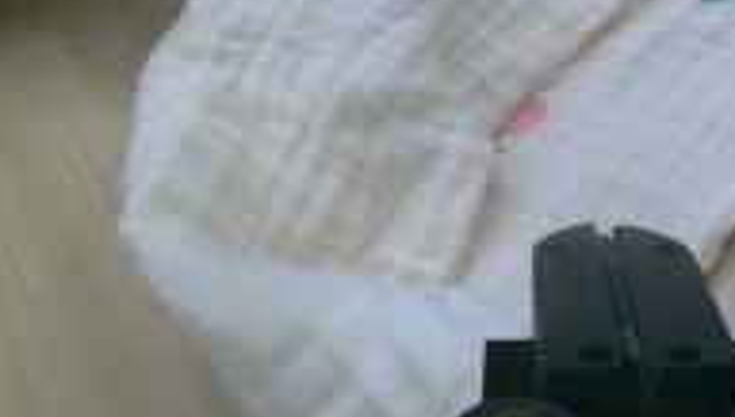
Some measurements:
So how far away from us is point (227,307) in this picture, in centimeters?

Estimated at 17.0 cm.

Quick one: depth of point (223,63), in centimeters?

I'd estimate 20.1 cm.

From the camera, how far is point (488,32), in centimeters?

Roughly 21.3 cm.

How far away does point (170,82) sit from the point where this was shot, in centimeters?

It's 20.0 cm away.

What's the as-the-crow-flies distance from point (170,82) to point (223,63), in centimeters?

That's roughly 1.2 cm.

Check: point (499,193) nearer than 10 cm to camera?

Nope

